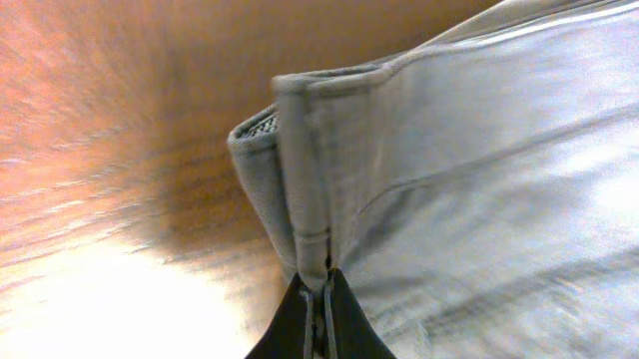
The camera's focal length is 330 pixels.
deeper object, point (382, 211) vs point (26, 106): Point (382, 211)
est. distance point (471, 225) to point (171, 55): 15.1 cm
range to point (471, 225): 15.8 cm
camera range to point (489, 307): 16.5 cm
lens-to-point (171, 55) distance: 11.4 cm
